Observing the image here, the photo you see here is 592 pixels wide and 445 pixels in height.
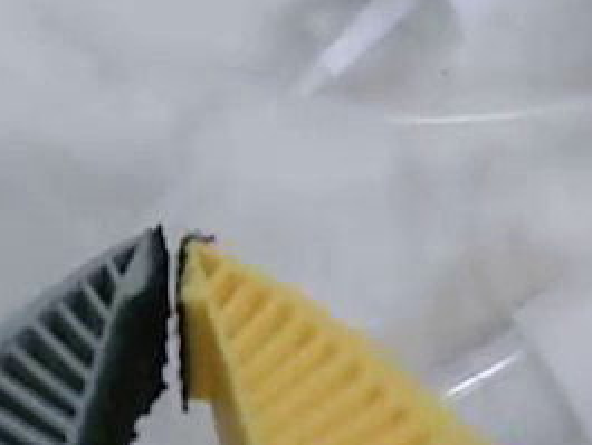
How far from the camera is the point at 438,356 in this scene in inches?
6.62

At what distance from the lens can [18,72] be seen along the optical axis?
0.18 meters

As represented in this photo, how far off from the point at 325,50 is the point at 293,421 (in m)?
0.08

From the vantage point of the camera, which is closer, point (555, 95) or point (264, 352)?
point (264, 352)

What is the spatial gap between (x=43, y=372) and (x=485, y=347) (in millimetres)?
82

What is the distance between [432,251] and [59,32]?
7.6 centimetres

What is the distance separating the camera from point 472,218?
17.2 centimetres

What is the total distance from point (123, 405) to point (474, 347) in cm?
7.0

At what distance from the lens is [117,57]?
17.4 centimetres

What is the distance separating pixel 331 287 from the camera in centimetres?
17.1

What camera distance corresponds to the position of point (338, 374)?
11.2 centimetres

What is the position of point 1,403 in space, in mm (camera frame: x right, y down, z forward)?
(-30, 18, 104)

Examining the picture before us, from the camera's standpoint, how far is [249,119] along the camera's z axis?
0.17m

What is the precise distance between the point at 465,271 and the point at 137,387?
72mm

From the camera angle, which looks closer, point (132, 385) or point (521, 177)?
point (132, 385)

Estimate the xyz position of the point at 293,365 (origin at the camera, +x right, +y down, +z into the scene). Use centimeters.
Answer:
(0.0, 1.6, 11.3)

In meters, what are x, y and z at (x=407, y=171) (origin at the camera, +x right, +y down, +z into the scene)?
(0.019, -0.009, 0.169)

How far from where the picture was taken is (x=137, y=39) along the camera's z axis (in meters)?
0.17

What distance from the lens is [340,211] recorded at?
0.17 m

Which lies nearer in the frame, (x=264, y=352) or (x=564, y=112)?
(x=264, y=352)

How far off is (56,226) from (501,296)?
7.5 cm
